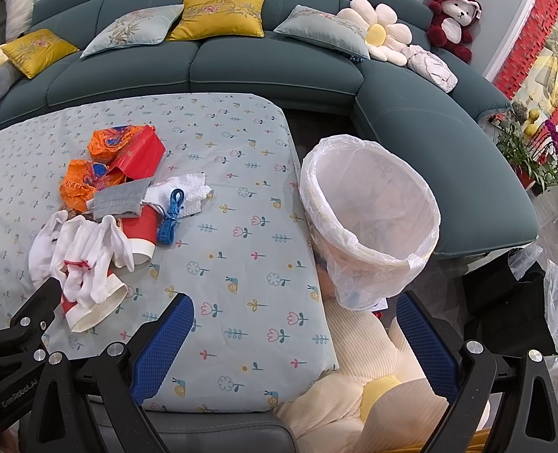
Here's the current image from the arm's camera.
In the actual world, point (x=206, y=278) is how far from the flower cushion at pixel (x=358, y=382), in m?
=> 0.292m
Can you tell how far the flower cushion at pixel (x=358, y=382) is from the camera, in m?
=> 0.337m
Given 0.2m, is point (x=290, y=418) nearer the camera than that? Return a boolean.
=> False
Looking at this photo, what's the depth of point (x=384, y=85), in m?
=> 0.837m
